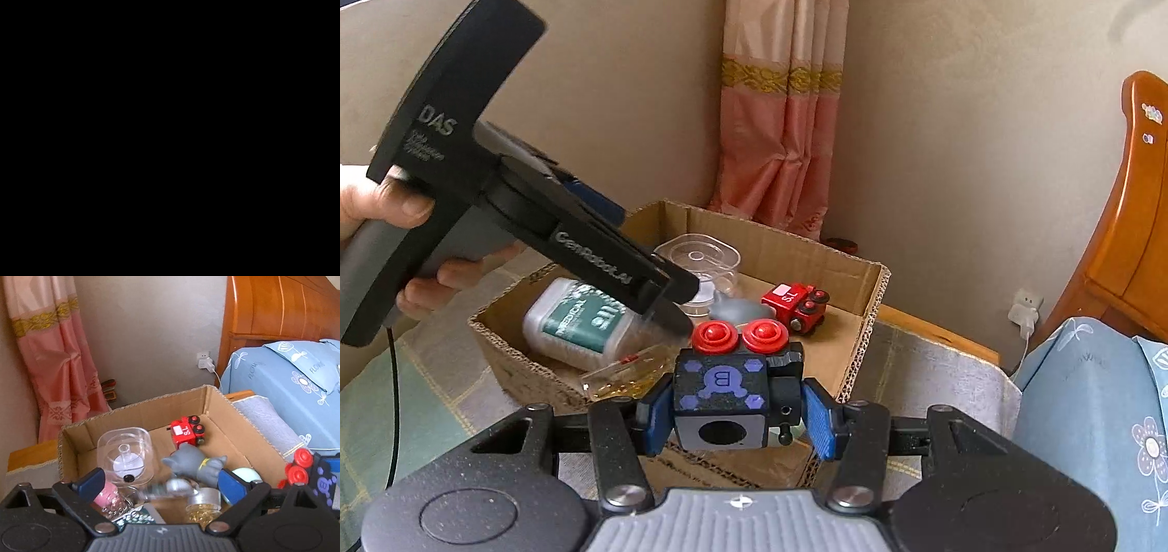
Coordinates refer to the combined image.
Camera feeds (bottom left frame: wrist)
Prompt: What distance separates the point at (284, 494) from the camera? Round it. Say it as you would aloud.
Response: eight centimetres

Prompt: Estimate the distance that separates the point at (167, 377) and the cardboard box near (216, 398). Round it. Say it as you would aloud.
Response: eighty-three centimetres

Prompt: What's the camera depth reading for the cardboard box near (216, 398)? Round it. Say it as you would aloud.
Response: thirty-one centimetres

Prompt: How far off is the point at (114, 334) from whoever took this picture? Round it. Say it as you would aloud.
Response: eighty-four centimetres

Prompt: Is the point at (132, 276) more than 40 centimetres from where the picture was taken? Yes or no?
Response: yes

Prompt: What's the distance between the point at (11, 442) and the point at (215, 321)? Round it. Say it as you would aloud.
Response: one hundred eight centimetres

